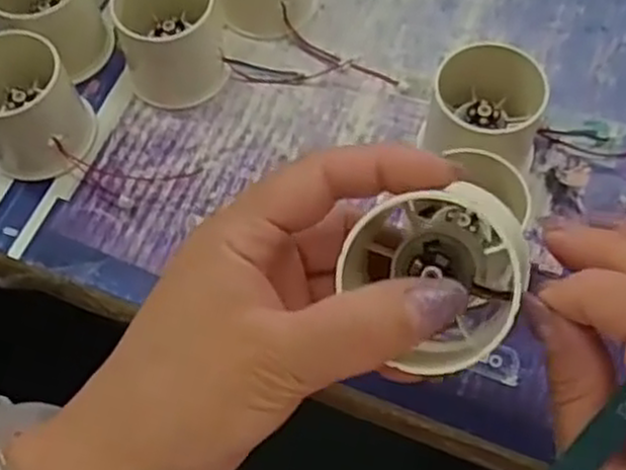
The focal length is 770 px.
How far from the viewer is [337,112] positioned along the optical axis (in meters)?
0.406

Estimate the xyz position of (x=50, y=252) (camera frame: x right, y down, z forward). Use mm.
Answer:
(-128, 9, 373)

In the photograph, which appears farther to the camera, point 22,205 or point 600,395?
point 22,205

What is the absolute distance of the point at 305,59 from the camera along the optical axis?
42.1 cm

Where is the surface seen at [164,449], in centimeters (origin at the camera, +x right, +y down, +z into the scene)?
(-4.2, 6.0, 21.4)

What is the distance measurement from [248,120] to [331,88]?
0.157ft

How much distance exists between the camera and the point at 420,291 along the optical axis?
0.209 meters

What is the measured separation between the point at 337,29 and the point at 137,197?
0.146m

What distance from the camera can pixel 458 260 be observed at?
0.780ft

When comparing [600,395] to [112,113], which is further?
[112,113]

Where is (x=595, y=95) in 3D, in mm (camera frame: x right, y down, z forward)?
(147, -72, 405)

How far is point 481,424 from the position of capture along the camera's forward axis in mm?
333

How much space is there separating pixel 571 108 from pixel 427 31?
8.9 cm

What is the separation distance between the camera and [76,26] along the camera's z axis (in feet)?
1.313

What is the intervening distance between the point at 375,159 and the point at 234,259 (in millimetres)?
53

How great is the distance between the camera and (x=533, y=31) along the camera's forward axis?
0.424 m

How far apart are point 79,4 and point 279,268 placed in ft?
0.744

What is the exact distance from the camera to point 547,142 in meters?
0.394

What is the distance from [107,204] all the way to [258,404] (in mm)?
200

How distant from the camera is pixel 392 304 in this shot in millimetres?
208
